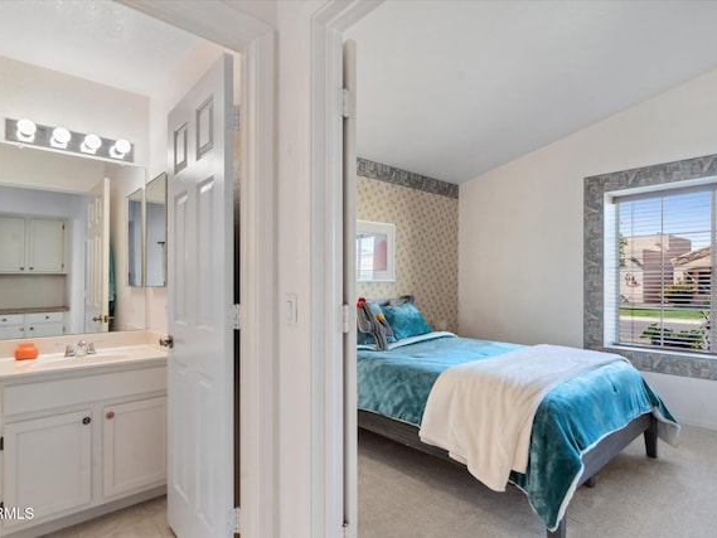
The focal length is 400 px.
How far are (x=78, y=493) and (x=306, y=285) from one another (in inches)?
67.6

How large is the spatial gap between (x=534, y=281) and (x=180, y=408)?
3.93m

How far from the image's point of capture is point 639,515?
218cm

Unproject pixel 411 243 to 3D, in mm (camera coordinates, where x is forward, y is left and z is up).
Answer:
(4685, -606, 291)

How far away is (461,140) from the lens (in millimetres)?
4100

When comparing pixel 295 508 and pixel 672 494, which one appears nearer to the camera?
pixel 295 508

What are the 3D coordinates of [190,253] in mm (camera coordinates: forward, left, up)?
(1732, 729, 66)

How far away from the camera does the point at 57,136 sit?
232cm

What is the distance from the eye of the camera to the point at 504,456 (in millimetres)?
2005

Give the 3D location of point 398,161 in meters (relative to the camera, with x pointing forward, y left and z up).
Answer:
(4.39, -0.43, 1.16)

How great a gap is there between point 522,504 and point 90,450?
2.31 m

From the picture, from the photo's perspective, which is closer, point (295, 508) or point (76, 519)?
point (295, 508)

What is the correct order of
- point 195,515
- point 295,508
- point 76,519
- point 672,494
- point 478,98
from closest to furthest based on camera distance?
1. point 295,508
2. point 195,515
3. point 76,519
4. point 672,494
5. point 478,98

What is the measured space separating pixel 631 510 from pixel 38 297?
3483 mm

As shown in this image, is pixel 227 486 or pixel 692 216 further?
pixel 692 216

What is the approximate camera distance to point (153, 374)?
219cm

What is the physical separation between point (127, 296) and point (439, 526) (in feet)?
7.47

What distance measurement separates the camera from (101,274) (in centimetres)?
247

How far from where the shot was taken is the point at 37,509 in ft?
6.05

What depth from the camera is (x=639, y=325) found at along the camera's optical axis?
13.3 ft

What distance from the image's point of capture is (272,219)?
1465 millimetres

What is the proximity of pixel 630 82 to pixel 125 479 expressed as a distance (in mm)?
4652

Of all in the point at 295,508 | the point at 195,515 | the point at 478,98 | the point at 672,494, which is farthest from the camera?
the point at 478,98
